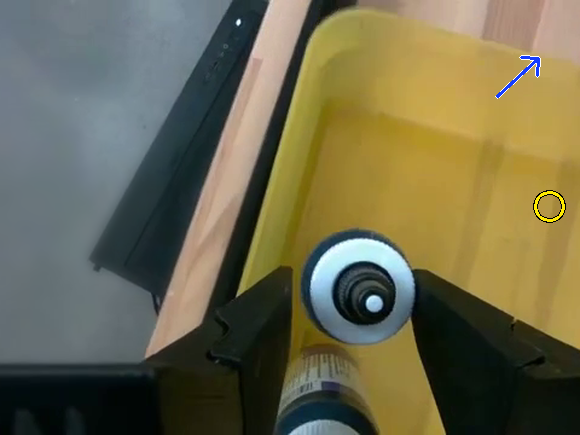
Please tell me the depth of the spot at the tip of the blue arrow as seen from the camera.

Around 129mm.

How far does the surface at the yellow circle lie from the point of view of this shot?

Around 188mm.

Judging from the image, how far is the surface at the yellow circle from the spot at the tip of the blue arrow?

Around 90mm.

